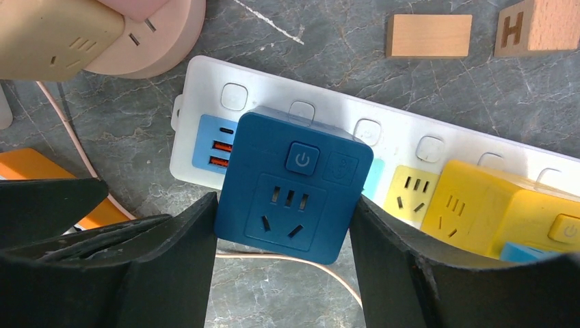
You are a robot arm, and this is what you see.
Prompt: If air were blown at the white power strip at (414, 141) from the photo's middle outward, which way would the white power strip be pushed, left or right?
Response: right

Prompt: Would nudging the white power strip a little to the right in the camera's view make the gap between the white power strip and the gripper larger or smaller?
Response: larger

